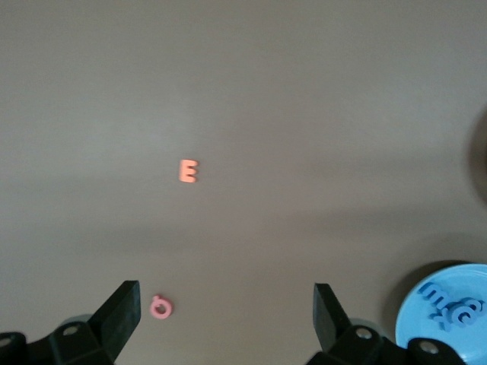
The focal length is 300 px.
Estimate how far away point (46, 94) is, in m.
0.43
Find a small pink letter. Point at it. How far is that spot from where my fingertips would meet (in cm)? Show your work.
Where the fingertips would meet: at (227, 297), depth ≈ 16.4 cm
Small pink letter: at (160, 308), depth ≈ 45.9 cm
Forward = object depth - fingertip depth = 45.9 - 16.4 = 29.5 cm
Right of the fingertips ≈ -12.3 cm
Down from the fingertips ≈ 13.0 cm
Distance = sqrt(forward^2 + right^2 + down^2) = sqrt(29.5^2 + (-12.3)^2 + 13.0^2) = 34.5 cm
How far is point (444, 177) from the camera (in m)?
0.40
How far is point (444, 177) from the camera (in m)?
0.40
